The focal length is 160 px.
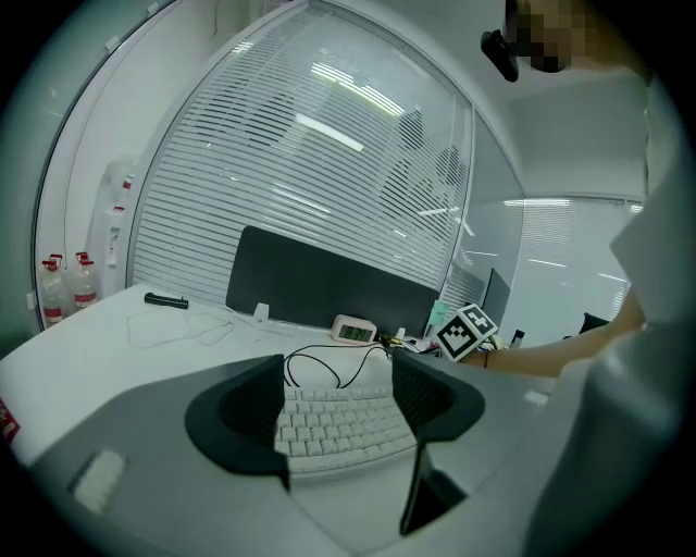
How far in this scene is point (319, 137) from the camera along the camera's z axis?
442 mm

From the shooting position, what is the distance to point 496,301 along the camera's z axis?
835 millimetres

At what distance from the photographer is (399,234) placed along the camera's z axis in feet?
2.073

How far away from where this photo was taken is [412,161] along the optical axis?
0.602m

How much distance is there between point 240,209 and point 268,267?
0.190 meters

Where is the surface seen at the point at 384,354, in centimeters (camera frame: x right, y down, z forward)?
(12.1, 25.1, 49.9)

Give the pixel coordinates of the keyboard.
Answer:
(326, 433)

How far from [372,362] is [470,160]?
117.8cm

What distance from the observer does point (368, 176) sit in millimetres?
536

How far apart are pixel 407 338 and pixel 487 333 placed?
0.486 m

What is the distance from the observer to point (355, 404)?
22.9 centimetres

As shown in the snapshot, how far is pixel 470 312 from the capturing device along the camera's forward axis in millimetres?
259

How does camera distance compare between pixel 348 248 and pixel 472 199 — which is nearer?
pixel 348 248

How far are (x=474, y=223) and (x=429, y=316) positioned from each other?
2.151ft

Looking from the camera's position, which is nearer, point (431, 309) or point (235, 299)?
point (235, 299)

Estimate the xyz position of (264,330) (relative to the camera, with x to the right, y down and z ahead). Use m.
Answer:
(-0.222, 0.143, 0.403)

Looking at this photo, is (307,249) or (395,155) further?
(395,155)

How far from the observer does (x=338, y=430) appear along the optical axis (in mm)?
179
